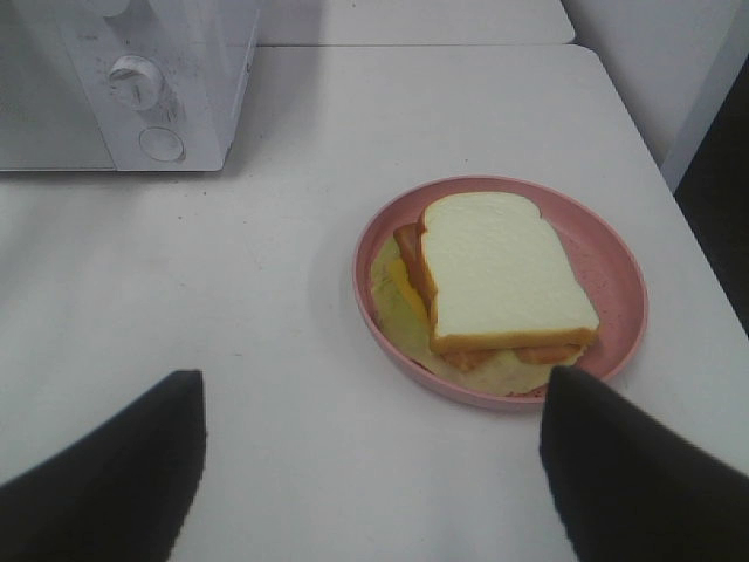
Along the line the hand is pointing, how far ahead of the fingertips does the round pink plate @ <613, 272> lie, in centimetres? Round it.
It's 31 cm.
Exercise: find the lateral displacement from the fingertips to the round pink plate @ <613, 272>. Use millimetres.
Just about 189 mm to the right.
